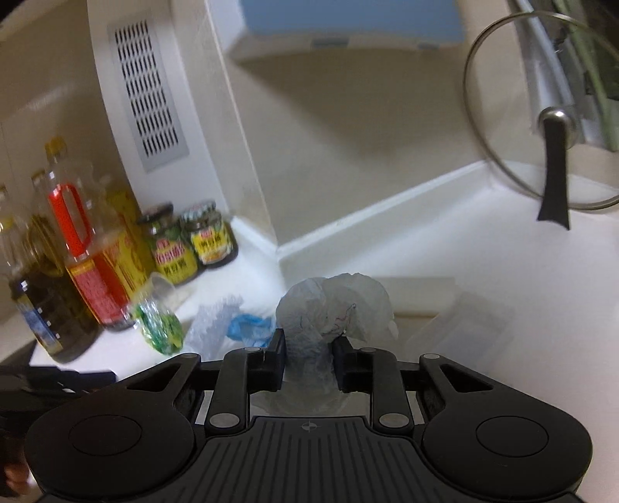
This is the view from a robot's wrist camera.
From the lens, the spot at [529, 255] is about 28.6 cm away.
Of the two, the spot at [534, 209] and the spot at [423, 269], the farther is the spot at [534, 209].
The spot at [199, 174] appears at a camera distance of 45.9 cm.
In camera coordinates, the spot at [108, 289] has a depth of 32.9 cm.
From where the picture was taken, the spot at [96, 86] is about 32.8 cm away.
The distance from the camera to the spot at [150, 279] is 38.0 cm.
